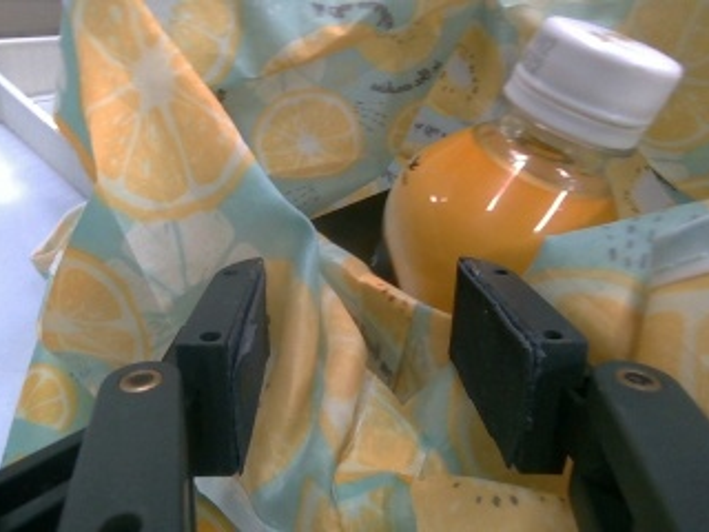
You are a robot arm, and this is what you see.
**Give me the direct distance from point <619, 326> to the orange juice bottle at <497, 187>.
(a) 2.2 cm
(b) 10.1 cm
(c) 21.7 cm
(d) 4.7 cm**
(d) 4.7 cm

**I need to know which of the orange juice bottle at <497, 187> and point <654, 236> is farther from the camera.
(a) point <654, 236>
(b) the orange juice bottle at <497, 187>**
(b) the orange juice bottle at <497, 187>

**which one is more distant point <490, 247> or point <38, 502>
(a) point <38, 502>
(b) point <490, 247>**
(b) point <490, 247>

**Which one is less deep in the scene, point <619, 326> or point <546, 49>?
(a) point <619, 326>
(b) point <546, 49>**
(a) point <619, 326>

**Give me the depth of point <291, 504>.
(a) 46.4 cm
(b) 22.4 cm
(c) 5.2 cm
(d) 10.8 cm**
(d) 10.8 cm

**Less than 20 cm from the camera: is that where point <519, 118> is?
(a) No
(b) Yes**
(b) Yes

